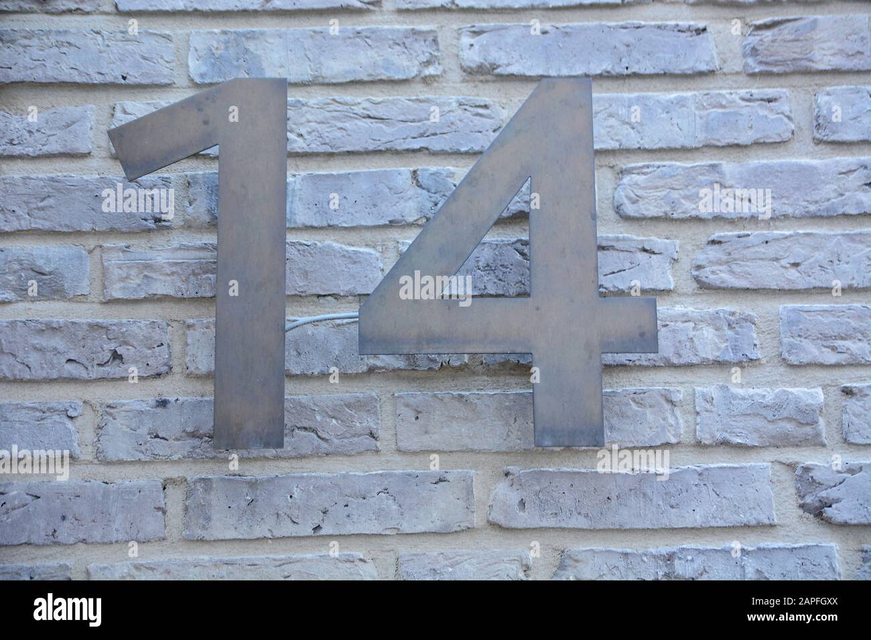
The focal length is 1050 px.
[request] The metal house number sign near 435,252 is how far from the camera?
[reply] The metal house number sign near 435,252 sits about 75.2 cm away.
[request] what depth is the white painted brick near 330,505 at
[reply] 79.0 cm or so.
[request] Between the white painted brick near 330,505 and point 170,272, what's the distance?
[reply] Roughly 21.6 cm in a straight line.
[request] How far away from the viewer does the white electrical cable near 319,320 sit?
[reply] Roughly 79.5 cm.
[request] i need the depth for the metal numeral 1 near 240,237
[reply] It's roughly 75.5 cm from the lens.
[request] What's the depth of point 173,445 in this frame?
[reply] Its depth is about 79.4 cm.
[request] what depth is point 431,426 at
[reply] 79.6 cm, roughly.
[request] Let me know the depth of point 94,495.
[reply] Its depth is about 79.1 cm.
